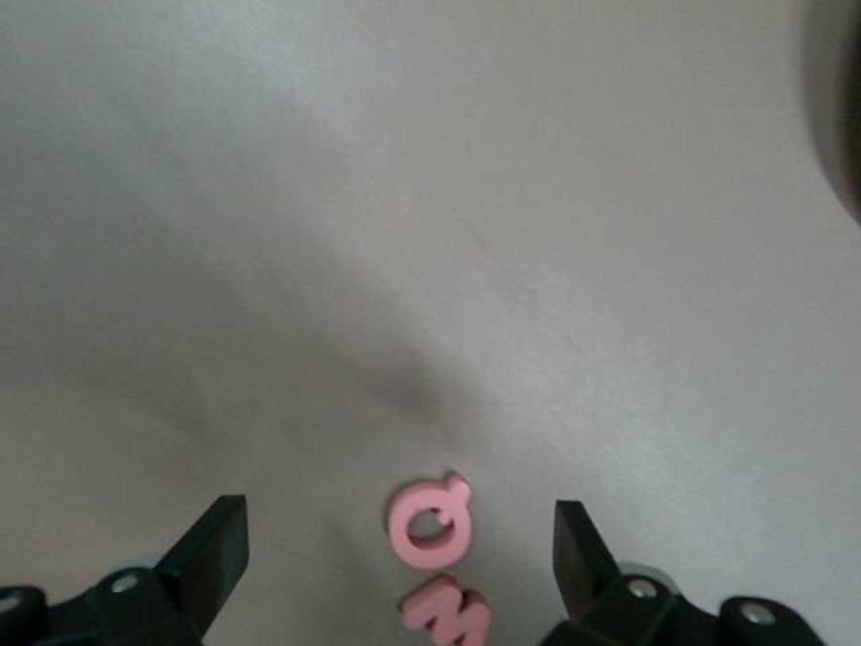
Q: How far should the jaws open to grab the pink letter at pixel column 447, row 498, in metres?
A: Approximately 0.031 m
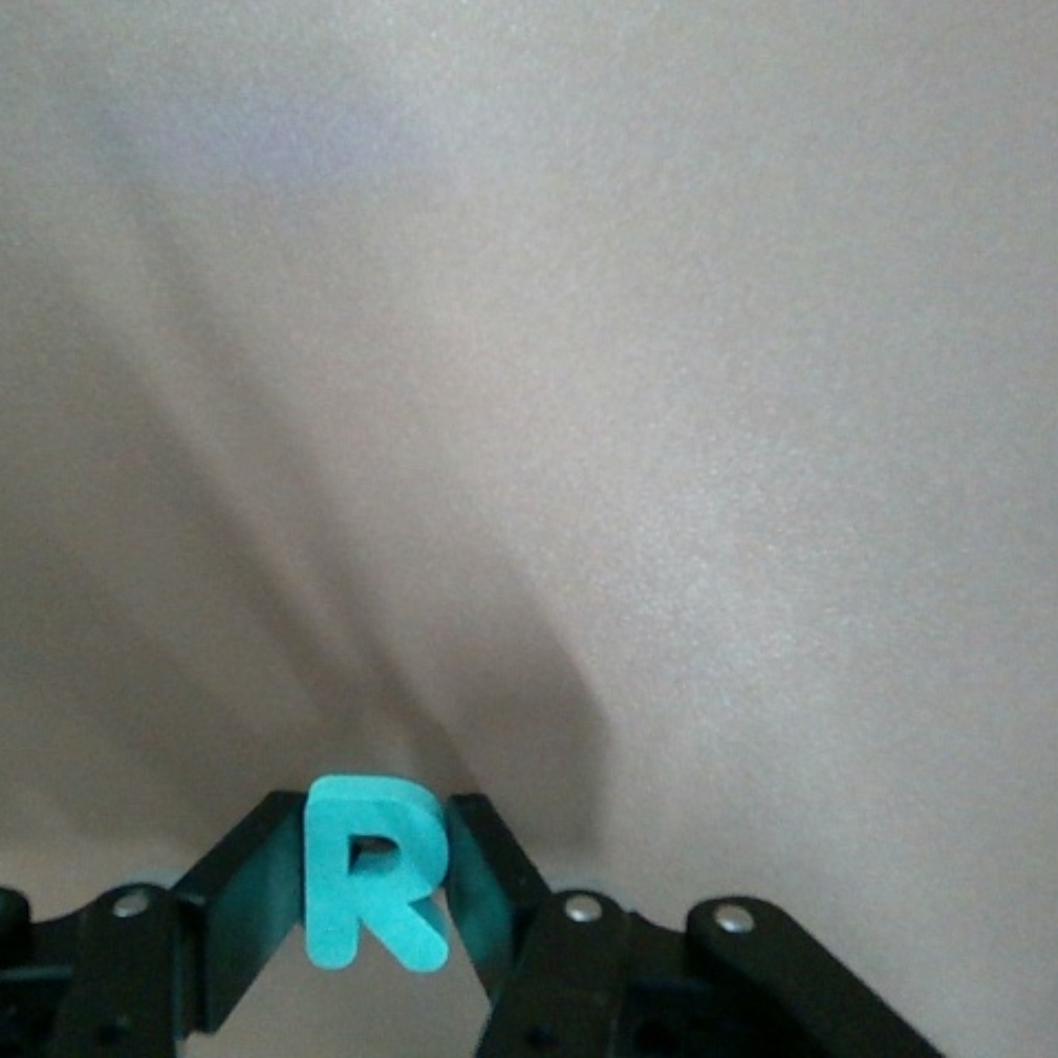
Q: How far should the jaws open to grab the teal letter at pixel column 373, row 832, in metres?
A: Approximately 0.023 m
